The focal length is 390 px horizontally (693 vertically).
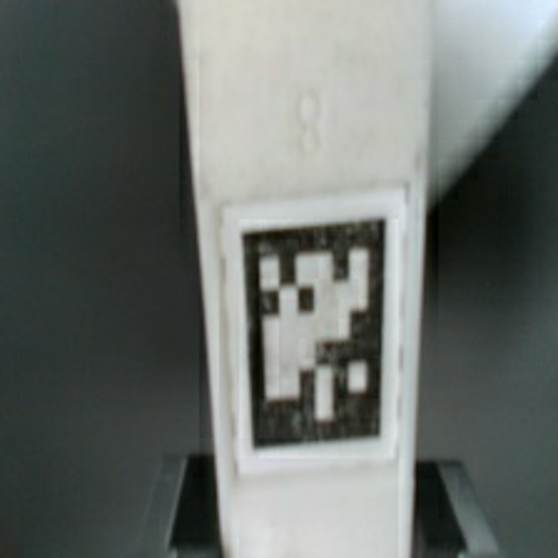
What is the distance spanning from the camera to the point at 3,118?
0.095 metres

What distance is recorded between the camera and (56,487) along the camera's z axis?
0.378ft

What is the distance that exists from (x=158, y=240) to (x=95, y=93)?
2.4cm

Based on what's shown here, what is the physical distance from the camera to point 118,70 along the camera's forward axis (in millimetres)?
94

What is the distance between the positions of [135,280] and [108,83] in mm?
28

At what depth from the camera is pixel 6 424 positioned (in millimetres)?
111

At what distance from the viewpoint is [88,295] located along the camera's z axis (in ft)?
0.343

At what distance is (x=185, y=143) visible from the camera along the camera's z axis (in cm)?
9.7

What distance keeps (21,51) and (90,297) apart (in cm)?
3.7

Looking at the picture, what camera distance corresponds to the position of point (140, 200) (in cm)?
9.9

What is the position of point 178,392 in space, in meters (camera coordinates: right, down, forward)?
(-0.029, 0.019, 0.110)

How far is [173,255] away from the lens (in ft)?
0.336

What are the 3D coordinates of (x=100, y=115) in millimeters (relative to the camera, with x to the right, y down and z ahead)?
(-44, -22, 96)

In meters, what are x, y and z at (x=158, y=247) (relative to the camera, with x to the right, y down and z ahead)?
(-0.032, -0.004, 0.102)

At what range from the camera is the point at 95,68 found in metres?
0.094

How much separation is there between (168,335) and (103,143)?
1.25 inches
